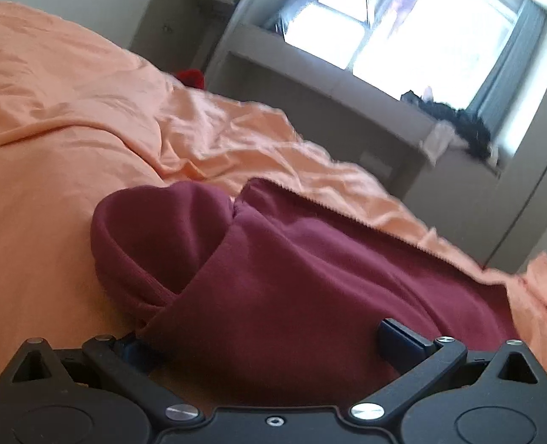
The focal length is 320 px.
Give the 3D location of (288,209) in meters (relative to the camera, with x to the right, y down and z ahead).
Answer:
(0.014, -0.012, 0.302)

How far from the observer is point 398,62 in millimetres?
2178

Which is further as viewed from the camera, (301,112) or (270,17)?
(301,112)

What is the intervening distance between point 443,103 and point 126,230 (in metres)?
1.964

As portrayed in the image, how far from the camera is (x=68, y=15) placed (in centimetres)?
105.7

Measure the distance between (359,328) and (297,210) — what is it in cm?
18.6

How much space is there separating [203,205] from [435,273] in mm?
267

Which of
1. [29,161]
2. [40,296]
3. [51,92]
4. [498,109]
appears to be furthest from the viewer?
[498,109]

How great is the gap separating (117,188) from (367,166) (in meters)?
2.240

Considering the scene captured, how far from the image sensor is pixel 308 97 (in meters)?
2.153

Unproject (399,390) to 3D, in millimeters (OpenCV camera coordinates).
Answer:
(31, 40, 64)

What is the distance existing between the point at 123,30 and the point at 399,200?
1957 millimetres

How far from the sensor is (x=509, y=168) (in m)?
1.524

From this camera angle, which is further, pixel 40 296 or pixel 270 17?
pixel 270 17

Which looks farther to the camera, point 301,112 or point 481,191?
point 301,112

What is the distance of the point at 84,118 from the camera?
22.0cm

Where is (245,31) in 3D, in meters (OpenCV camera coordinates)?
(-0.166, -1.157, 1.658)

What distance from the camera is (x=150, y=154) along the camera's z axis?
0.297 meters

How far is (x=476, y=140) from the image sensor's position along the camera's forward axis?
1.501m

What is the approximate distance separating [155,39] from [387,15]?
1814 millimetres

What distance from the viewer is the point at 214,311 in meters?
0.111

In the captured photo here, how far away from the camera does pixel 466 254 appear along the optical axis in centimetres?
175.4

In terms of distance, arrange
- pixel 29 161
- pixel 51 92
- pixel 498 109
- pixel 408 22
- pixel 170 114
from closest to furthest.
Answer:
pixel 29 161, pixel 51 92, pixel 170 114, pixel 498 109, pixel 408 22
